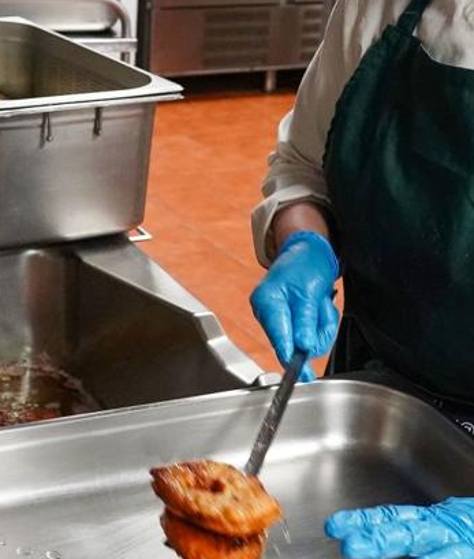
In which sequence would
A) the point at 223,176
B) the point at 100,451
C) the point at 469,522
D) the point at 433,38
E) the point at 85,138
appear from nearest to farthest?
1. the point at 469,522
2. the point at 100,451
3. the point at 433,38
4. the point at 85,138
5. the point at 223,176

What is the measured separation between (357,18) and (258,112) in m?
4.48

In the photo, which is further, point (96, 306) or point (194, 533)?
point (96, 306)

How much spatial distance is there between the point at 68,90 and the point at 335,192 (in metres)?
0.68

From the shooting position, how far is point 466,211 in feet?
4.65

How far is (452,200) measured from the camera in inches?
56.4

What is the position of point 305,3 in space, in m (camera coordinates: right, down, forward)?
(0.35, -1.42, 6.26)

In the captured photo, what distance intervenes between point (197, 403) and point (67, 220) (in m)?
0.69

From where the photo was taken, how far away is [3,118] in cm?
176

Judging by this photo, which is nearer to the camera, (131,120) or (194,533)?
(194,533)

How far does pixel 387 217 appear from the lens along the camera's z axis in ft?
4.98

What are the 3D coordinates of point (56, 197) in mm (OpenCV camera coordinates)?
(-272, -125, 1884)

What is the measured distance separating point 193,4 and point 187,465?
16.6ft

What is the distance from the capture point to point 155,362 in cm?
182

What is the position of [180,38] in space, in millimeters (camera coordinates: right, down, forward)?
(-277, -1182, 6033)

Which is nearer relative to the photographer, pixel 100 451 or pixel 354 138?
pixel 100 451

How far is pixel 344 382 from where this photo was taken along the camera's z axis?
137 centimetres

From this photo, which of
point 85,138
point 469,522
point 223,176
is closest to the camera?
point 469,522

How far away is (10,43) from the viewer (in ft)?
7.27

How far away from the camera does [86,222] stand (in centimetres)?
192

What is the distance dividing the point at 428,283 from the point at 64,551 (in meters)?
0.54

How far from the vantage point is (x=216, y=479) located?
3.77ft

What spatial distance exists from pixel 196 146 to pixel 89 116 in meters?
3.72
